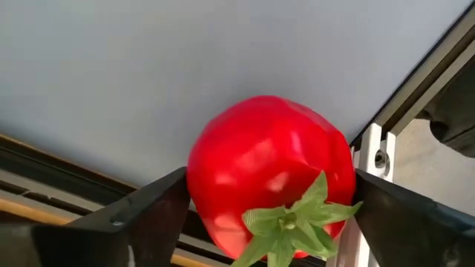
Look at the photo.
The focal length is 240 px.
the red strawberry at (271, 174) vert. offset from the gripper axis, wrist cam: up: 1.7 cm
